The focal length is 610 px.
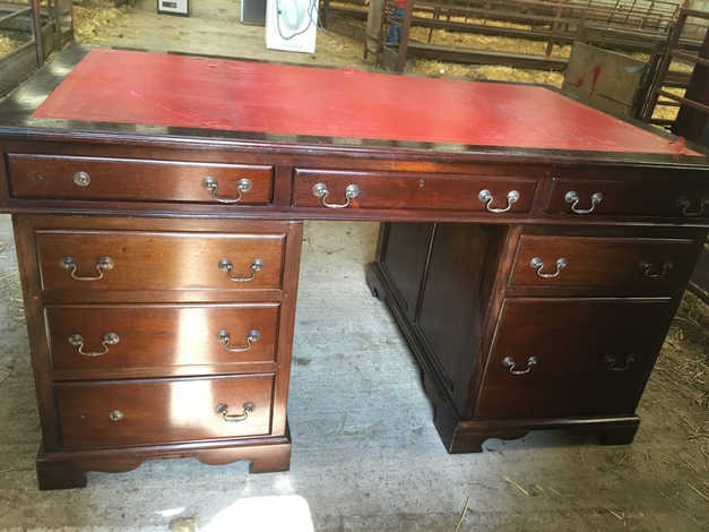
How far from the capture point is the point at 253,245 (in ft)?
5.39

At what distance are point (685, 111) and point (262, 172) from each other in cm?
326

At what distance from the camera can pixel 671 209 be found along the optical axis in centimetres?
188

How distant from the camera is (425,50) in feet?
24.4

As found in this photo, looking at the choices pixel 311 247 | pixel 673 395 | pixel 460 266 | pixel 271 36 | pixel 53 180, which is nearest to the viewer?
pixel 53 180

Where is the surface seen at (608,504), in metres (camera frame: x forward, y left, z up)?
(2.06, -0.86, -0.80)

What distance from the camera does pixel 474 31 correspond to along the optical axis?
8264 millimetres

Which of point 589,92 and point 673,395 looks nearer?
point 673,395

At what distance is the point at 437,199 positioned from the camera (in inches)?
66.8

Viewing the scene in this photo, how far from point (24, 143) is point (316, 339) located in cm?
163

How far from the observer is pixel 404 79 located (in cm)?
245

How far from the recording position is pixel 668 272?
2015 mm

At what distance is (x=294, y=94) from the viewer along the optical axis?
197 centimetres

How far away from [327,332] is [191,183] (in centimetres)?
145

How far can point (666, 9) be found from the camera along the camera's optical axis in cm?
1251

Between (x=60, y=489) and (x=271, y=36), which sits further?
(x=271, y=36)

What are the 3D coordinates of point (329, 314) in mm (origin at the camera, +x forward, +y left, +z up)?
(2983, 122, -235)

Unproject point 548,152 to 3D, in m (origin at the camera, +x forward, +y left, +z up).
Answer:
(1.73, -0.55, 0.32)

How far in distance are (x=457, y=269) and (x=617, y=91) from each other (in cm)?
363

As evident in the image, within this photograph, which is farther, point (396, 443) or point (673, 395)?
point (673, 395)

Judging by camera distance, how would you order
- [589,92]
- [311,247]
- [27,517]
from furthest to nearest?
[589,92] > [311,247] > [27,517]

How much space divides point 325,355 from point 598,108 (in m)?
1.51

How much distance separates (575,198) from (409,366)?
1169 mm
